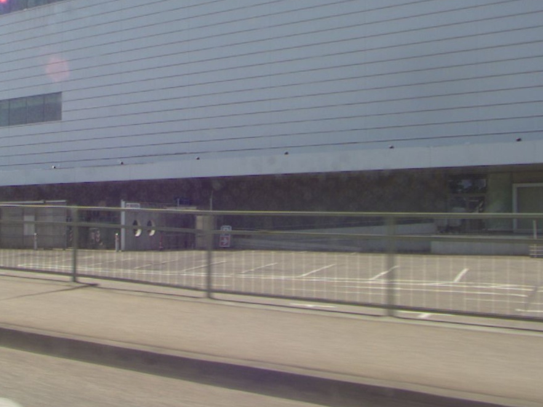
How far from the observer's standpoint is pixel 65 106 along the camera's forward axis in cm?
5080

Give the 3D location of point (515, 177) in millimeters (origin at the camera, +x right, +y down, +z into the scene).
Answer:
(14329, -1487, 39576)

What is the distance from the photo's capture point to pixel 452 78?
1591 inches

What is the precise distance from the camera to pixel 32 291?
8451mm

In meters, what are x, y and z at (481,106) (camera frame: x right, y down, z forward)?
(12.49, -5.69, 39.82)

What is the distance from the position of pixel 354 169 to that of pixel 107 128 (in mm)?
22404

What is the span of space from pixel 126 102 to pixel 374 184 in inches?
821

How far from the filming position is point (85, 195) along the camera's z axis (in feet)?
167

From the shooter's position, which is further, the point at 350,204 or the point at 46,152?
the point at 46,152

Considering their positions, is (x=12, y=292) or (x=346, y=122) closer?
(x=12, y=292)

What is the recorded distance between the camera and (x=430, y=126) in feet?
134

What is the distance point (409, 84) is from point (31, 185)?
95.4 feet

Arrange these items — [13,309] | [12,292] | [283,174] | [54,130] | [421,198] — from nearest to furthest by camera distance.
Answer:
1. [13,309]
2. [12,292]
3. [283,174]
4. [421,198]
5. [54,130]

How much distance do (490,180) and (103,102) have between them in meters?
29.6

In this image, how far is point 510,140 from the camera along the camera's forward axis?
3925cm

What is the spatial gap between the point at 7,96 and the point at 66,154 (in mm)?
9057

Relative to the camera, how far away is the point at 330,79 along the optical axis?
4300 cm

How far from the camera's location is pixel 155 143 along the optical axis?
4758 cm

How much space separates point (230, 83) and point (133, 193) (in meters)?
12.0

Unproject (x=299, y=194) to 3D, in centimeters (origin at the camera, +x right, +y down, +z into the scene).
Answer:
(180, -60, 4420)

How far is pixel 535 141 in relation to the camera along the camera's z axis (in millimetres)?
38825

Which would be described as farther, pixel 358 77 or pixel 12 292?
pixel 358 77

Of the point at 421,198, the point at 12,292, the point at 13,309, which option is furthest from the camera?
the point at 421,198
